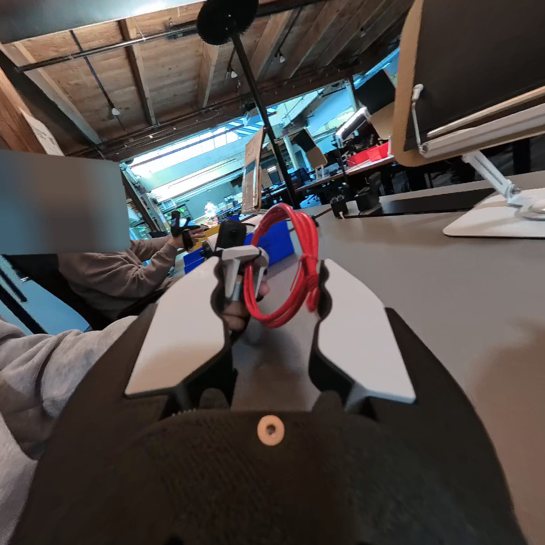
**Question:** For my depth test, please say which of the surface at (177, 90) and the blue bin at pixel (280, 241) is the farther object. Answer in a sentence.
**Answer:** Between the surface at (177, 90) and the blue bin at pixel (280, 241), the greater distance from the camera belongs to the surface at (177, 90).

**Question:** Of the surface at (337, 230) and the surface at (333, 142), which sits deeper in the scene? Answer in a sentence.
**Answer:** In terms of distance to the camera, between the surface at (337, 230) and the surface at (333, 142) the larger belongs to the surface at (333, 142).

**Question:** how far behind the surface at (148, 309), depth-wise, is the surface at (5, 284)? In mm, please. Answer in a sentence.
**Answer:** The surface at (5, 284) sits deeper in the scene than the surface at (148, 309), by 541mm.

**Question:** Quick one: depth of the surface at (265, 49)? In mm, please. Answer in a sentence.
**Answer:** The camera sees the surface at (265, 49) at a depth of 4396mm.

